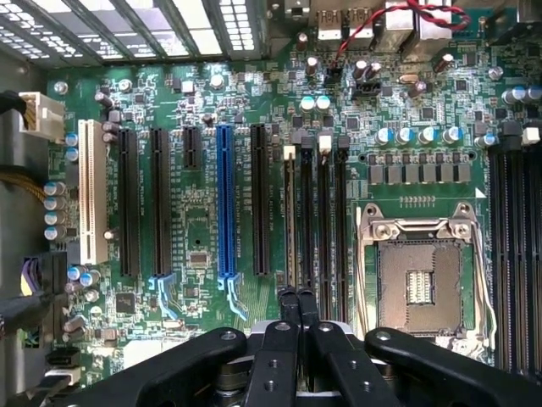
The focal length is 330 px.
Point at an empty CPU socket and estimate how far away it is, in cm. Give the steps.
Position in the image: (420, 276)
Opposite edges: (380, 287), (458, 287)
Size in the image = 458 - 380 = 78 px
True size ~ 4.7 cm
Depth = focal length * true size / size in the image = 330 * 4.7 / 78 = 19.9 cm
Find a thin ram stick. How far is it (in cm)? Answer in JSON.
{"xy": [291, 221], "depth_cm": 20.2}
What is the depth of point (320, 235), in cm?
20.1
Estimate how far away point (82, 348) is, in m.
0.210
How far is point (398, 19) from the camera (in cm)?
17.6
